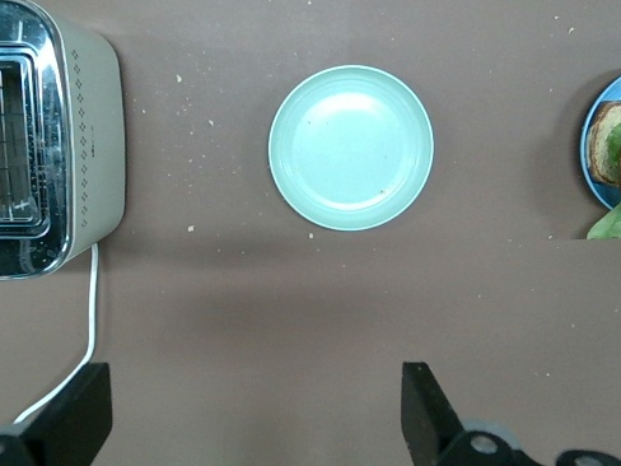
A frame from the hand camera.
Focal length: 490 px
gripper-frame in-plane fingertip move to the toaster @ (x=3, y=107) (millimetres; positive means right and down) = [-247, -108]
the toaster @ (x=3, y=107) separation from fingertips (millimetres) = 393
